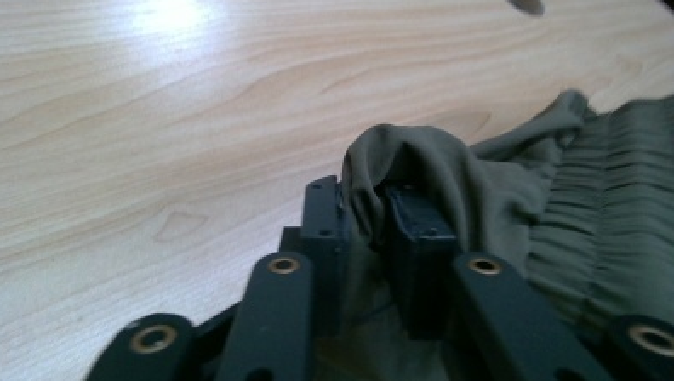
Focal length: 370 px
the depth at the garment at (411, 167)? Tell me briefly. Roughly 112 millimeters.
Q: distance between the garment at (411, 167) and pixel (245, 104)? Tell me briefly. About 107 millimeters apart.
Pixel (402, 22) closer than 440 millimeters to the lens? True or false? True
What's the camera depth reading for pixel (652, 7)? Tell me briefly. About 442 millimeters.
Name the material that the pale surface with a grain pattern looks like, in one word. Wood
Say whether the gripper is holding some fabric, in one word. Yes
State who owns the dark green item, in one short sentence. I can't tell from the photo who owns it.
